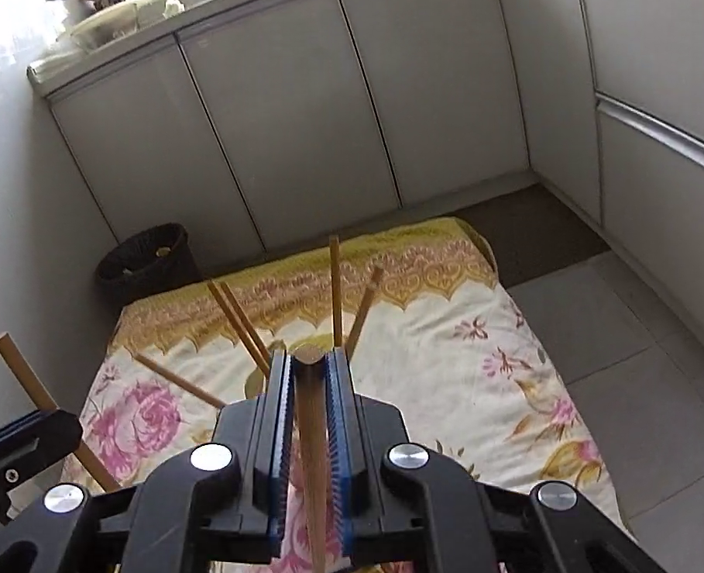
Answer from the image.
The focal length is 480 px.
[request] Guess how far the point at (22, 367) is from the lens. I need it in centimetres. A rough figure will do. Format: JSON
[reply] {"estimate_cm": 15}
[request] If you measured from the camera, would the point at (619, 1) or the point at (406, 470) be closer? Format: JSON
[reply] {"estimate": "point at (406, 470)"}
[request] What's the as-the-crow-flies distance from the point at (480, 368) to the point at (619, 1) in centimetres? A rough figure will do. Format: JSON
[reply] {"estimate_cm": 63}
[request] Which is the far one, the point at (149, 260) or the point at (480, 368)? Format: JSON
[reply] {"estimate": "point at (149, 260)"}
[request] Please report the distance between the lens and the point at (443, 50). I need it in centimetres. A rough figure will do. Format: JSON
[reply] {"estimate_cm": 109}
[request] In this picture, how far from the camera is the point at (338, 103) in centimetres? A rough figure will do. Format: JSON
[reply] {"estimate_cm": 113}
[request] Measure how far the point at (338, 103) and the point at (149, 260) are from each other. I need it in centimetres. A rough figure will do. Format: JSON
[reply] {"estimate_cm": 65}
